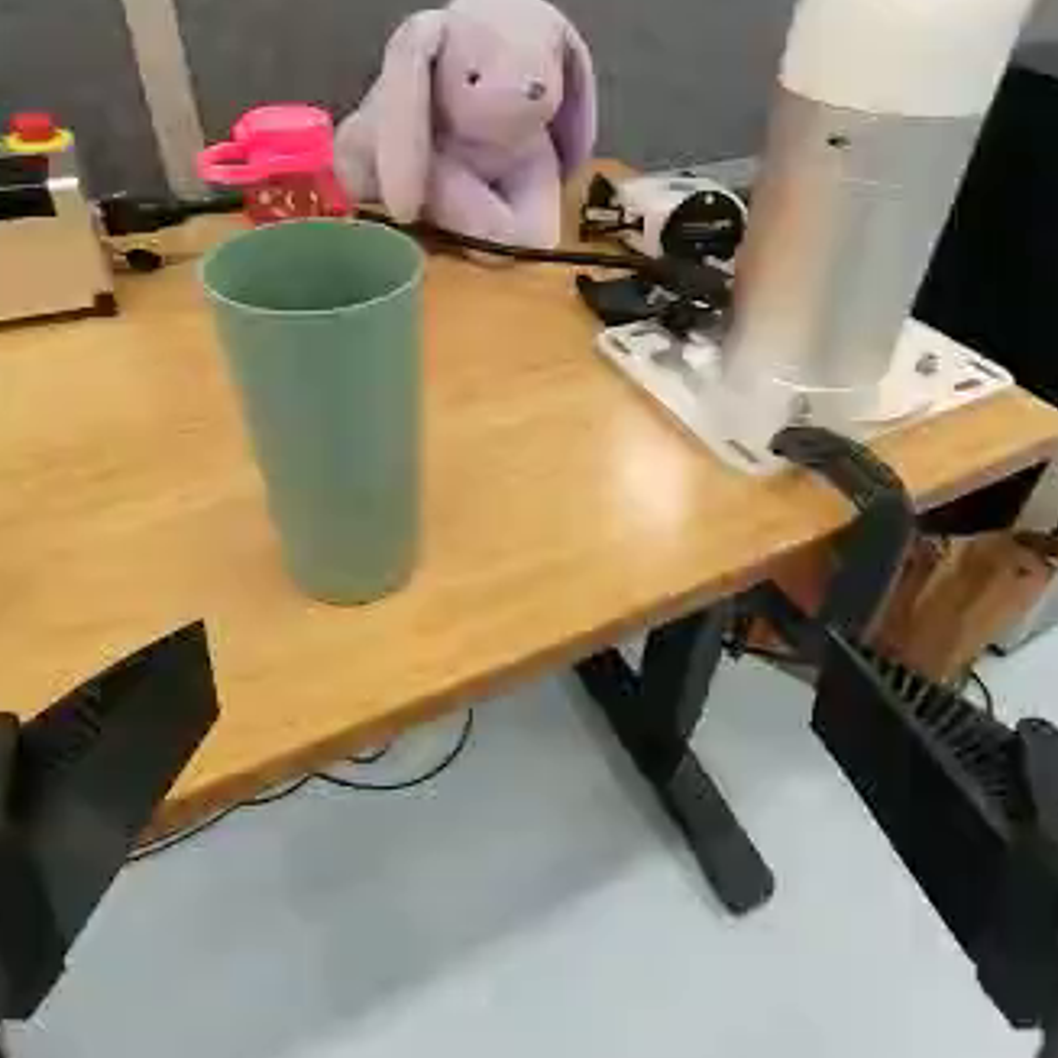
Splitting the image with a vertical line between the plush rabbit and the green cup, is the green cup in the left or right part?
Left.
Suppose we store range-from-camera for the plush rabbit and the green cup. Which gets the maximum of the two ranges, the plush rabbit or the green cup?
The plush rabbit.
To centre the green cup in the shot, which way should the camera pan, right or left?
Left.
Does `assert z(the plush rabbit) >= z(the green cup)` pass, with z the distance along the camera's optical axis?
Yes.
